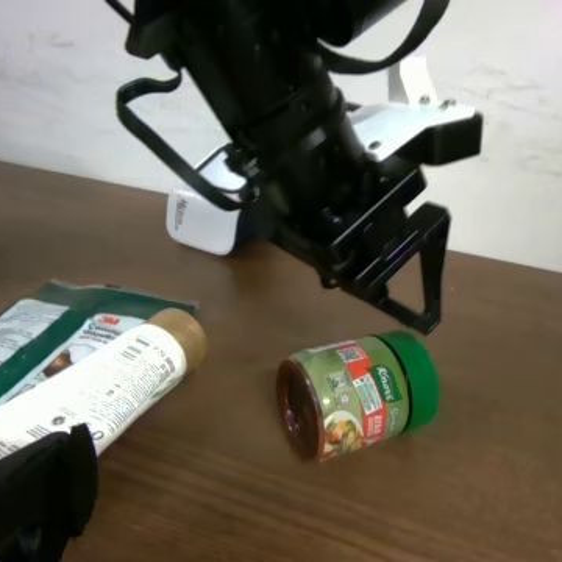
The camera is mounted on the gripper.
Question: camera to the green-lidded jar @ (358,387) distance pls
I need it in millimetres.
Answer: about 294 mm

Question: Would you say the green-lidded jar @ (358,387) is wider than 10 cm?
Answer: no

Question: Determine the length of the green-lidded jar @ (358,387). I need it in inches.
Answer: about 4.1 in

